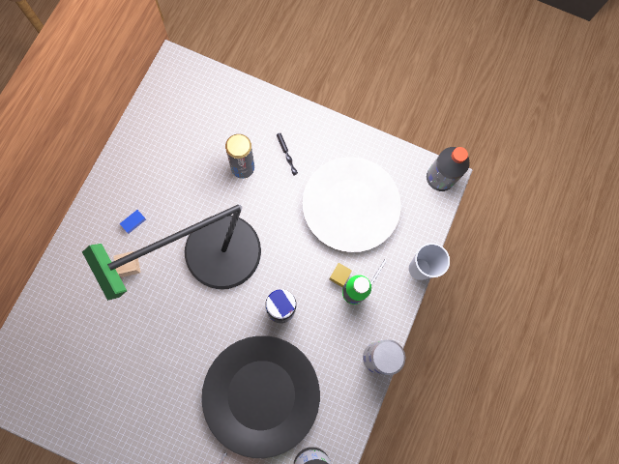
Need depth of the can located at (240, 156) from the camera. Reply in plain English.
The can located at (240, 156) has a depth from the camera of 112.0 cm.
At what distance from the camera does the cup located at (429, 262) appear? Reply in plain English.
The distance between the lens and the cup located at (429, 262) is 120.7 cm.
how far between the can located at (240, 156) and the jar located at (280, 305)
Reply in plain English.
The estimated distance from the jar located at (280, 305) to the can located at (240, 156) is 31.0 cm.
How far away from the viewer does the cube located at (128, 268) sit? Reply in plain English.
The cube located at (128, 268) is at a depth of 115.1 cm.
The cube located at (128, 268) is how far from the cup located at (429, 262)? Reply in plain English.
The distance of the cup located at (429, 262) from the cube located at (128, 268) is about 63.7 cm.
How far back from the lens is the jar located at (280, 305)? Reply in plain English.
The z-distance from the camera to the jar located at (280, 305) is 108.3 cm.
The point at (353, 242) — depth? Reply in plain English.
Relative to the camera, the point at (353, 242) sits at a depth of 121.3 cm.
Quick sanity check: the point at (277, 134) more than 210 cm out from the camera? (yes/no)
No
